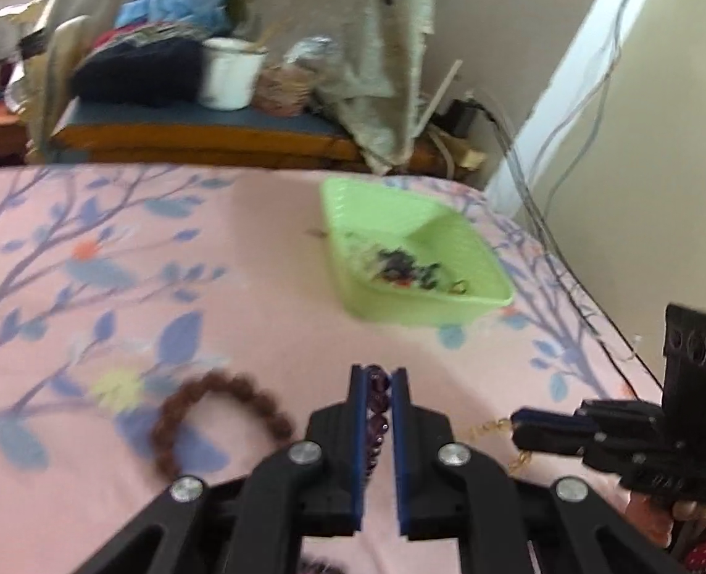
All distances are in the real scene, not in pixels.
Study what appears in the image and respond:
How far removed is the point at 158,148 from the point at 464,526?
0.473 m

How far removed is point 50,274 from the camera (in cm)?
22.5

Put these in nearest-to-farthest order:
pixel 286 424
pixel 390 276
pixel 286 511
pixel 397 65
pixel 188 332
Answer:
pixel 286 511, pixel 286 424, pixel 188 332, pixel 390 276, pixel 397 65

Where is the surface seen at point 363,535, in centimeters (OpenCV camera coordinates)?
(0.4, 14.2, 18.4)

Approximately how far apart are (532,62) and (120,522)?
783 mm

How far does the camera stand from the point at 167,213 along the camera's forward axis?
329 mm

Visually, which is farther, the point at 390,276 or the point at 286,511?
the point at 390,276

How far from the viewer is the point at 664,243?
0.479 metres

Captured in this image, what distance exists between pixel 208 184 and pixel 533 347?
39.6 centimetres

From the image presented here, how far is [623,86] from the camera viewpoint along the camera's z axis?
499 millimetres

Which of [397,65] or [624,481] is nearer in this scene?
[624,481]

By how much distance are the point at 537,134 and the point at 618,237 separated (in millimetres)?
240

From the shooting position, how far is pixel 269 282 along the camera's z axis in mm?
310

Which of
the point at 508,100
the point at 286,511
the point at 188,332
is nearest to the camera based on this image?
the point at 286,511

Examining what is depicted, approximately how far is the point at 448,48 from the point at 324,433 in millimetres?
838

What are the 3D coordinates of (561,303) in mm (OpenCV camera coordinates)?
(286, 23, 466)

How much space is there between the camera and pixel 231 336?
0.256m

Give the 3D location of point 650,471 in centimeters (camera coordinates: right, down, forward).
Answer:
(14.5, 9.1, 12.7)

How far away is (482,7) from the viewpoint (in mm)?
591

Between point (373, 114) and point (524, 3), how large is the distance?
1.330 feet

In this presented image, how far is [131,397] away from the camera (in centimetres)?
19.4

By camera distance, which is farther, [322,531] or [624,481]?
[624,481]

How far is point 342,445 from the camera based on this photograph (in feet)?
0.267
